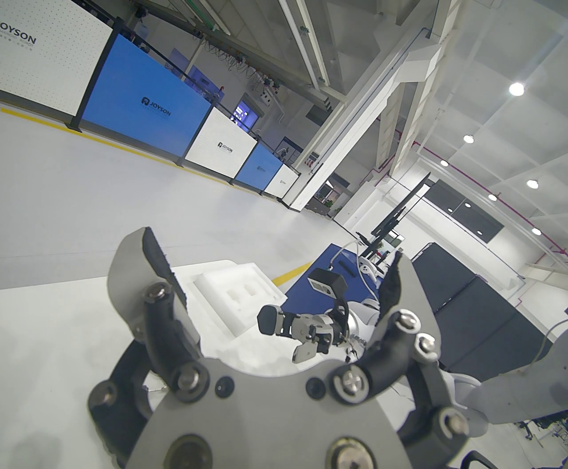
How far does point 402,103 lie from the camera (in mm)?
5134

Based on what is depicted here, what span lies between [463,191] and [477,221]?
896 millimetres

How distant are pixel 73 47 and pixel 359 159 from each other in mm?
7190

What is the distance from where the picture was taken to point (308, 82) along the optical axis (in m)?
4.971

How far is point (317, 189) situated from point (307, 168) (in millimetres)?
584

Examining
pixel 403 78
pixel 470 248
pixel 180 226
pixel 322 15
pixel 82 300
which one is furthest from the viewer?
pixel 470 248

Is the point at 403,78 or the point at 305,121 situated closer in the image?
the point at 403,78

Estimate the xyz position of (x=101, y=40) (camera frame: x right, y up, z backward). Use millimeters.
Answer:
(-1600, 1857, -1779)

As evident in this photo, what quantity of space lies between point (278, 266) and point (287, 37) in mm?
5437

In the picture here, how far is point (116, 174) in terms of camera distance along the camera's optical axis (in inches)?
80.25

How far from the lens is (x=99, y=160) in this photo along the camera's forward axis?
6.746 ft

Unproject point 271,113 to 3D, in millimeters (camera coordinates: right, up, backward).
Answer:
(9, 3758, -6331)

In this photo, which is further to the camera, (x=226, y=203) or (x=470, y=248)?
(x=470, y=248)

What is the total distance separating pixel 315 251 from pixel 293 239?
550 millimetres

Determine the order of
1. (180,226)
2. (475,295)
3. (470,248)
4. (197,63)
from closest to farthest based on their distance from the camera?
(180,226) → (475,295) → (197,63) → (470,248)

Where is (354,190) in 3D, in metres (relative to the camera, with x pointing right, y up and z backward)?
(2.781, 1.606, -7.073)

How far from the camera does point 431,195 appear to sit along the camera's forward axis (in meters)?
5.741

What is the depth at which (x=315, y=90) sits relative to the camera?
16.436 ft

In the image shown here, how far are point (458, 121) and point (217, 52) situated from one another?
230.83 inches

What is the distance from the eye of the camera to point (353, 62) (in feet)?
15.130

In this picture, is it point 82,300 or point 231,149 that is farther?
point 231,149

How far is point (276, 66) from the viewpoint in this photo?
16.789 feet

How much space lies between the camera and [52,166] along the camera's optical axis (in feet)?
5.069
